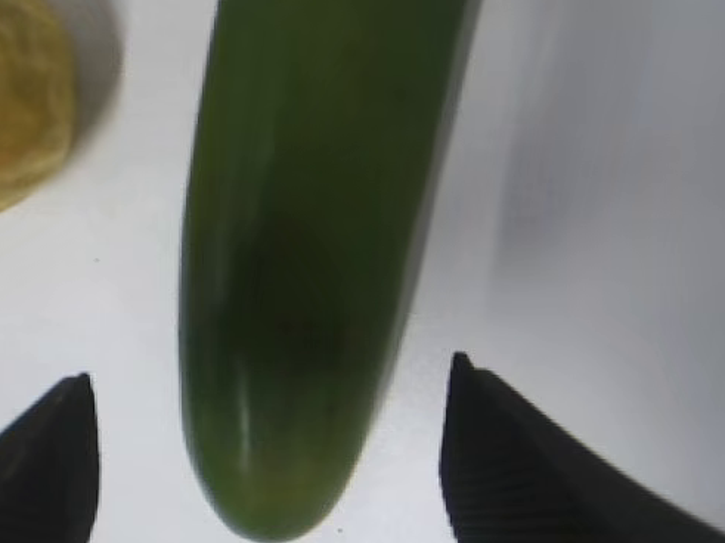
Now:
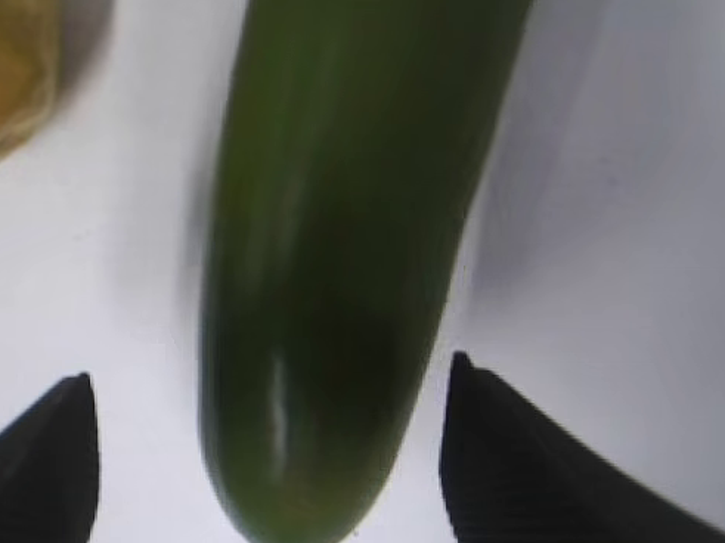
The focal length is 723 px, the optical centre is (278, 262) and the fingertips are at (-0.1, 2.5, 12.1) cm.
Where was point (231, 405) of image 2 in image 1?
[201, 402]
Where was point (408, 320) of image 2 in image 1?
[360, 324]
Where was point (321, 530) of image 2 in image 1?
[292, 517]
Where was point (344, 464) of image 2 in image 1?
[307, 456]
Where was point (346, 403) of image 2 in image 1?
[297, 397]
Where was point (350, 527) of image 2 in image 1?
[321, 515]
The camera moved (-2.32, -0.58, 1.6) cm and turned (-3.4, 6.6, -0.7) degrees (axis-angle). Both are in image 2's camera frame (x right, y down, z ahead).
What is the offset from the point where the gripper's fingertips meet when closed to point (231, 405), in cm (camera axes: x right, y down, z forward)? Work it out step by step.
In image 1: (201, 402)
Lens distortion: small
Without the rotation = (201, 402) rotated by (3.4, -6.6, 0.7) degrees = (115, 359)
Parallax in x = 115 - 231 = -116 px
Pixels from centre = 115 - 278 = -163 px
Depth = (focal length * move right - pixels from centre * move ahead) / parallax = (723 * (-2.32) - (-163) * 1.6) / (-116) = (-1677.36 - (-260.8)) / (-116) = -1416.56 / (-116) = 12.2 cm
Right of the camera = (x - centre x) * depth / focal length = (231 - 278) * 12.2 / 723 = -0.8 cm
Down from the camera = (y - centre y) * depth / focal length = (405 - 262) * 12.2 / 723 = 2.4 cm
Offset = (right, down, depth) - fingertips = (-0.8, 2.4, 12.2) - (-0.1, 2.5, 12.1) = (-0.7, -0.1, 0.1) cm
Between the fingers? yes
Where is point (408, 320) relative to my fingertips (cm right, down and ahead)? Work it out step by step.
In image 1: (360, 324)
Lens distortion: small
Without the rotation = (360, 324) rotated by (3.4, -6.6, 0.7) degrees = (276, 281)
Parallax in x = 276 - 408 = -132 px
Pixels from centre = 276 - 278 = -2 px
Depth = (focal length * move right - pixels from centre * move ahead) / parallax = (723 * (-2.32) - (-2) * 1.6) / (-132) = (-1677.36 - (-3.2)) / (-132) = -1674.16 / (-132) = 12.7 cm
Right of the camera = (x - centre x) * depth / focal length = (408 - 278) * 12.7 / 723 = 2.3 cm
Down from the camera = (y - centre y) * depth / focal length = (320 - 262) * 12.7 / 723 = 1.0 cm
Offset = (right, down, depth) - fingertips = (2.3, 1.0, 12.7) - (-0.1, 2.5, 12.1) = (2.4, -1.5, 0.6) cm
Between the fingers? maybe
